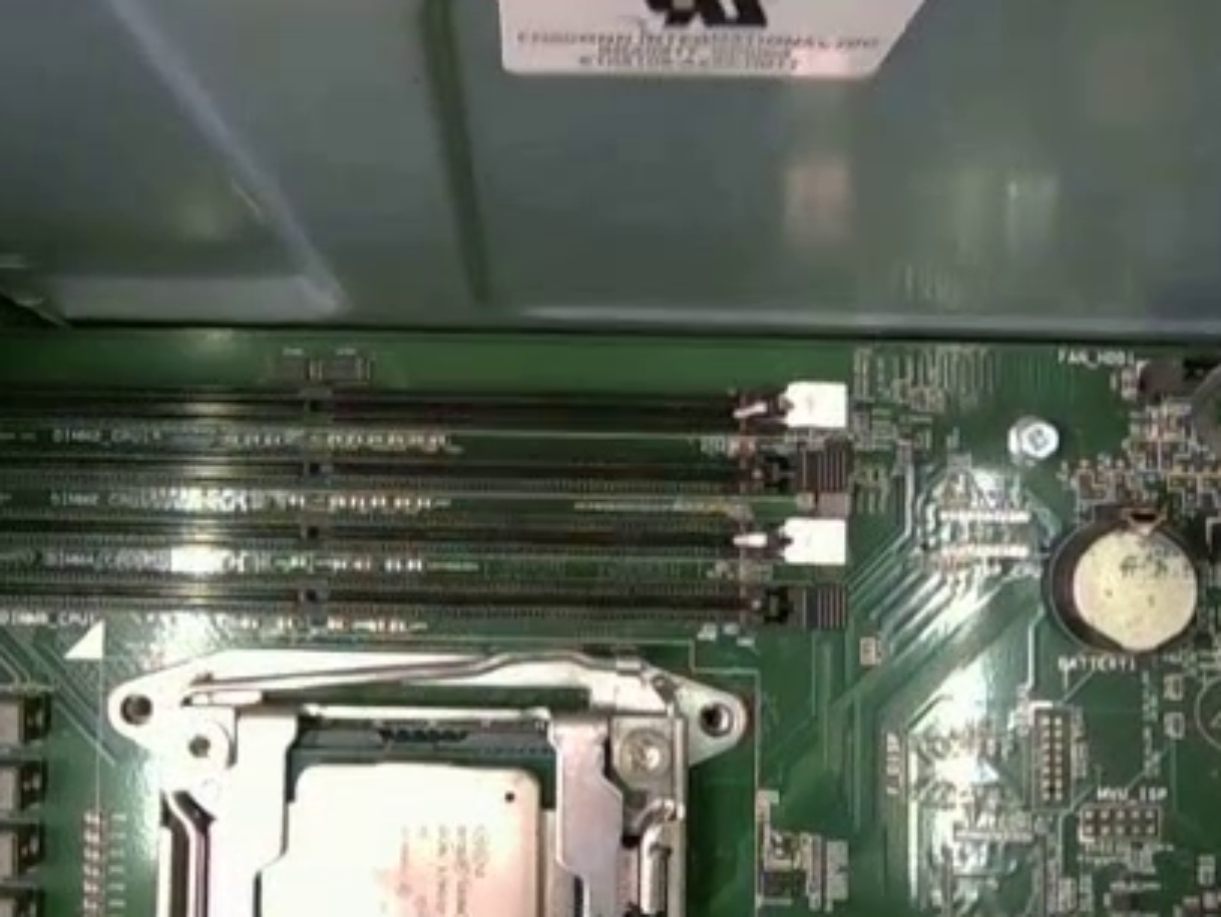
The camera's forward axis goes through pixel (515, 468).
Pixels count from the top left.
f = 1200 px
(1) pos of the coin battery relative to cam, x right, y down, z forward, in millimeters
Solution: (99, 18, 188)
